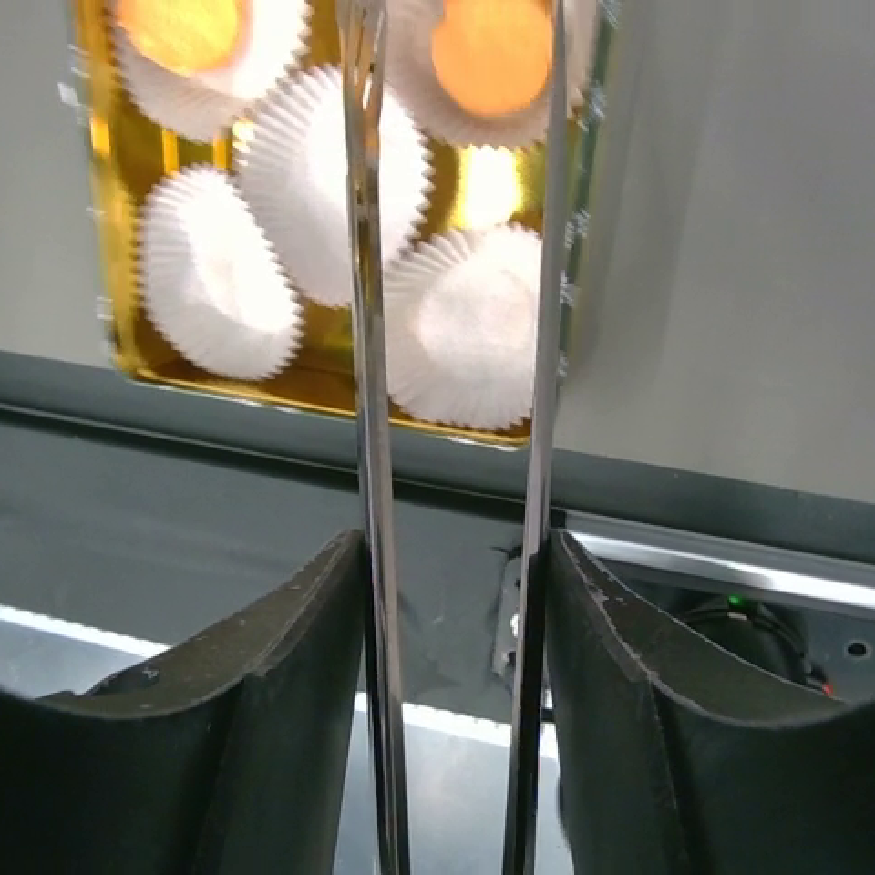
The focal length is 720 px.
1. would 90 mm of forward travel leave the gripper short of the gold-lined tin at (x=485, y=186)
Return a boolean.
True
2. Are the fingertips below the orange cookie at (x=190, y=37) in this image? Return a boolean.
True.
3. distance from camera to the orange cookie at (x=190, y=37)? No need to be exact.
Approx. 244 mm.
